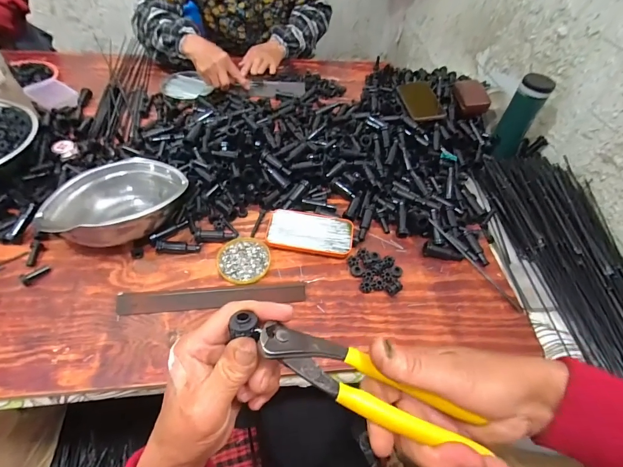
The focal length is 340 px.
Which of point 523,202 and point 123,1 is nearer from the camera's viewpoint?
point 523,202

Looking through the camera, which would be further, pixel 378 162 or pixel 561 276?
pixel 378 162

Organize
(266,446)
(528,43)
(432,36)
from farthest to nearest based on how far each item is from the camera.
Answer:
(432,36)
(528,43)
(266,446)

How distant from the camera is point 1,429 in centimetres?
76.5

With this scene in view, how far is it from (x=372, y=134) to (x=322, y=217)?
0.24m

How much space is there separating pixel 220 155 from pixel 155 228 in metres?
0.19

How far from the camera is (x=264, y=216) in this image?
1.998 feet

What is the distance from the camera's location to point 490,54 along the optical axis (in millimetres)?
945

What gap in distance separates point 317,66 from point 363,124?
1.313 ft

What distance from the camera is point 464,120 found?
0.80 m

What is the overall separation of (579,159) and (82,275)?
929 mm

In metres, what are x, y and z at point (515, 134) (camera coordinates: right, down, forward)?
(0.433, -0.210, 0.716)

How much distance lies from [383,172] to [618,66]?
0.44 metres

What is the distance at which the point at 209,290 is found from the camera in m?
0.51

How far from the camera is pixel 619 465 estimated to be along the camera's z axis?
8.73 inches

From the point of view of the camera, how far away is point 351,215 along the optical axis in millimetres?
611

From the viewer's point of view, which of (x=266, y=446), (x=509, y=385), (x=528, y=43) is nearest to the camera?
(x=509, y=385)

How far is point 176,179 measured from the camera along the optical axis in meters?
0.56

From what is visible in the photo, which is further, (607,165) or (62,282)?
(607,165)

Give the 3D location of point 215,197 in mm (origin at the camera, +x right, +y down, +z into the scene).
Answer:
(-177, -66, 618)

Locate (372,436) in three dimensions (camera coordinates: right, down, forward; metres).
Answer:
(0.038, 0.126, 0.209)

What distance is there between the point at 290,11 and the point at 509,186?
869mm

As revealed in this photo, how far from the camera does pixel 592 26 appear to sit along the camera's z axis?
2.109 feet
